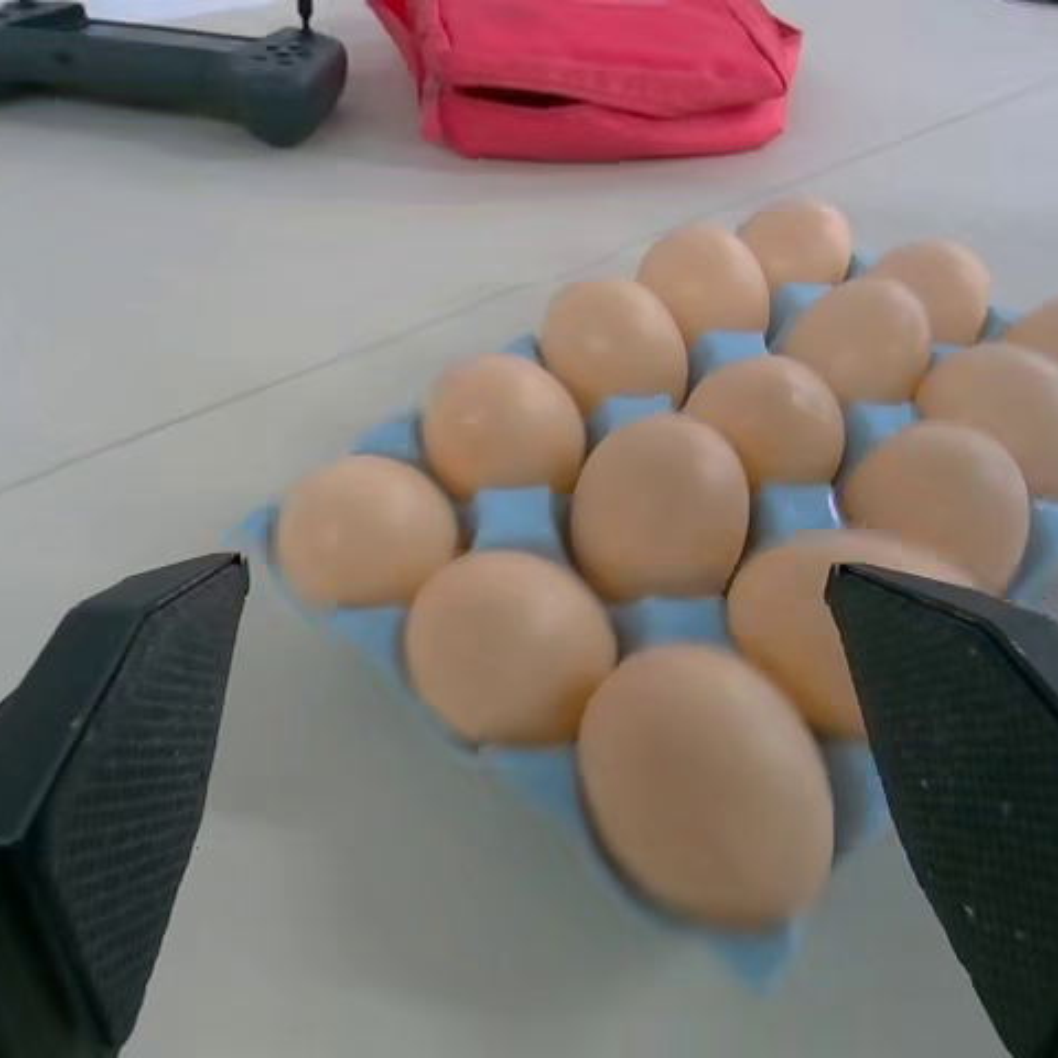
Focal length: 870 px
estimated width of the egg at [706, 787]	3.7cm.
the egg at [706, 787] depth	13.1cm.
